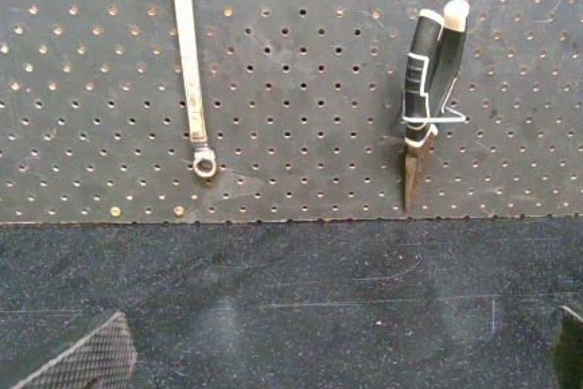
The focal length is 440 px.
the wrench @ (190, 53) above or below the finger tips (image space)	above
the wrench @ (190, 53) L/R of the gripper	left
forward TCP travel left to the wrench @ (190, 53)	23.8 centimeters
